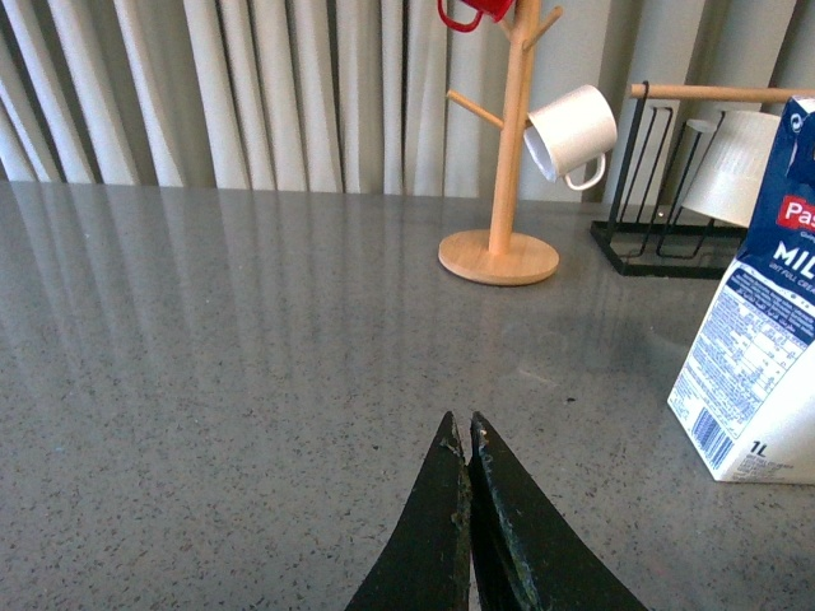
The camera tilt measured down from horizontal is 28 deg.
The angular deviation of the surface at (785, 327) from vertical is 15 deg.
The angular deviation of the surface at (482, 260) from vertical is 87 deg.
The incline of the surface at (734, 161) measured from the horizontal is 74 deg.
